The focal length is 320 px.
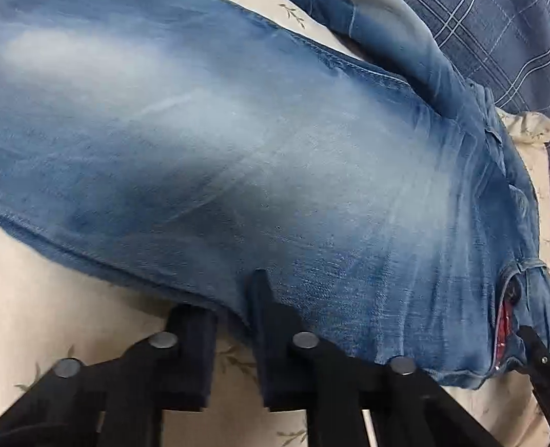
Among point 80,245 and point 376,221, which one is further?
point 376,221

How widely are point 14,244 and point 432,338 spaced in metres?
0.184

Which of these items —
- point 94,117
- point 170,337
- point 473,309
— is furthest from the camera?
point 473,309

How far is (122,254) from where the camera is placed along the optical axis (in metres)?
0.087

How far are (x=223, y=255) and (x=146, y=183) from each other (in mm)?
36

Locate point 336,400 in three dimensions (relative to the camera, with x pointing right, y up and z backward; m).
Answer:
(0.014, -0.038, -0.060)

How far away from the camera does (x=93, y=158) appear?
0.092 m

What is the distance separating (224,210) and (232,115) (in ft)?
0.138

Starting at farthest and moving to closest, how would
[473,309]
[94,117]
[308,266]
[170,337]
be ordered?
[473,309], [308,266], [94,117], [170,337]

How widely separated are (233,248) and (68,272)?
5.6 centimetres

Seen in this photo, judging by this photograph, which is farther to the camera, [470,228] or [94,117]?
[470,228]

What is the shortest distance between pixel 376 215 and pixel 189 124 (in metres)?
0.095

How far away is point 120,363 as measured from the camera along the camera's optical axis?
6.2 cm

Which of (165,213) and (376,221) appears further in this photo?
(376,221)

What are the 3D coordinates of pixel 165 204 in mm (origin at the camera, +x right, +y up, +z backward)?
(-36, 6, -101)

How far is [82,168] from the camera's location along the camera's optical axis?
0.089 m

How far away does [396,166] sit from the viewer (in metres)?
0.170

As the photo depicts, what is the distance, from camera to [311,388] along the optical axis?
2.61 inches

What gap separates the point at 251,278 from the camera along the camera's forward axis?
104 mm

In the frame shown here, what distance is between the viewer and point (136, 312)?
0.298 ft

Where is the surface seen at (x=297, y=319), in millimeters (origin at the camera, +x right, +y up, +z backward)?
(7, -28, -89)

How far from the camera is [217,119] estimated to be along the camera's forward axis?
120 mm

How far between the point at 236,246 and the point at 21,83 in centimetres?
10.5
